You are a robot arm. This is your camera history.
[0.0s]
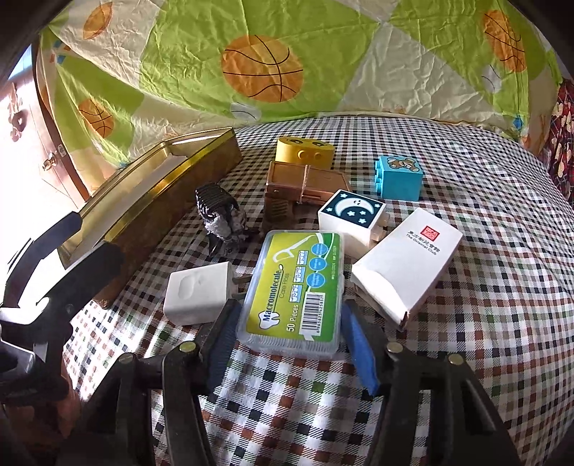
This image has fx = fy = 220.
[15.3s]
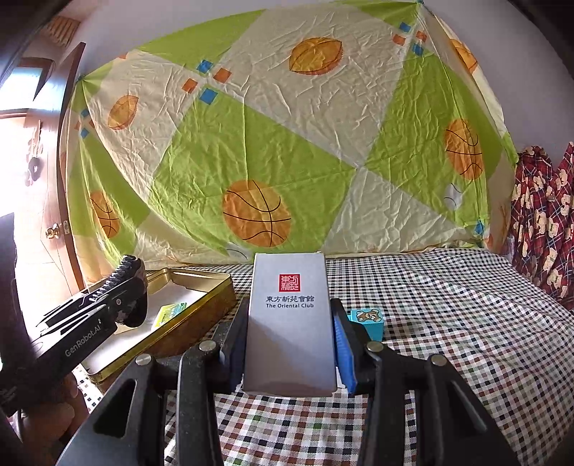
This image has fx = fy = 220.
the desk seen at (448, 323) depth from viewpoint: 228 millimeters
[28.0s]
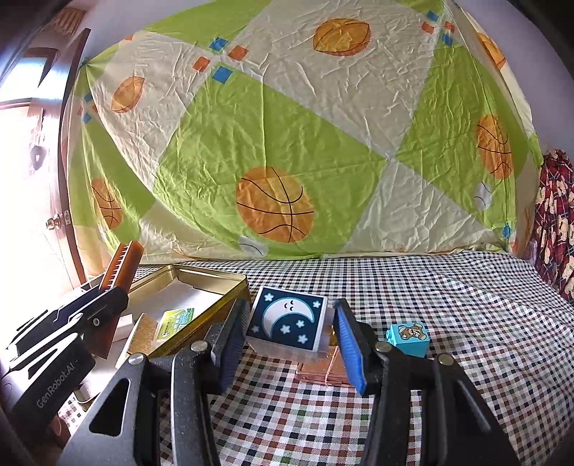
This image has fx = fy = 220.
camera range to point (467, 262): 344 millimeters
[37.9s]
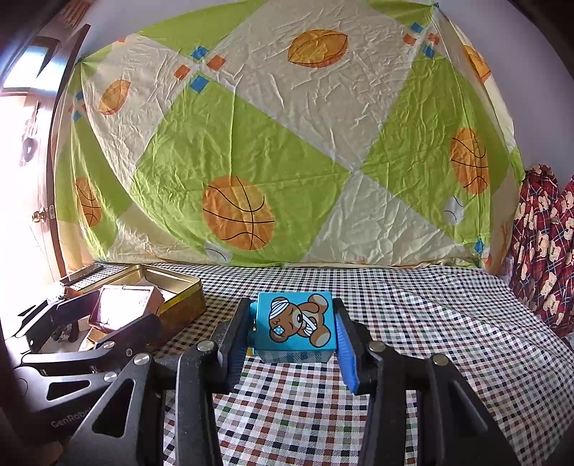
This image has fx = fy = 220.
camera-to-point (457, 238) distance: 403 millimeters
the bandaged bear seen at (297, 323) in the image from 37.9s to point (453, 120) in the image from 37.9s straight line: 551 millimeters
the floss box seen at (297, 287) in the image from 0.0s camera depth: 113 millimeters
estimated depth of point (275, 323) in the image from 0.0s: 100 millimeters
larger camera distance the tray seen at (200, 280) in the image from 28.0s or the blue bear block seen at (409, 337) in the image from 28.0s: The tray
